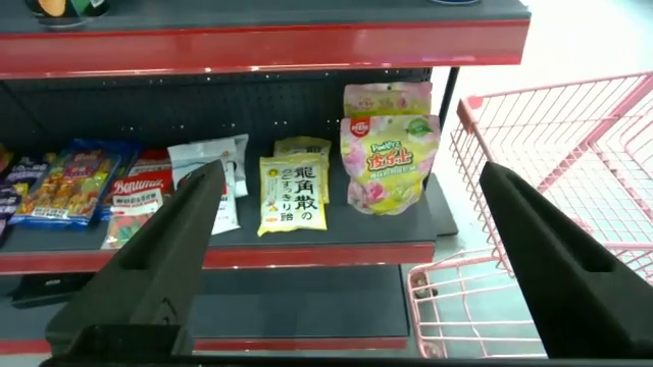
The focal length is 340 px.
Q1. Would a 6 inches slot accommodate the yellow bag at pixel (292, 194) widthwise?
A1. Yes.

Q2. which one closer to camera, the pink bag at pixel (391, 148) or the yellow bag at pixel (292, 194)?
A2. pink bag

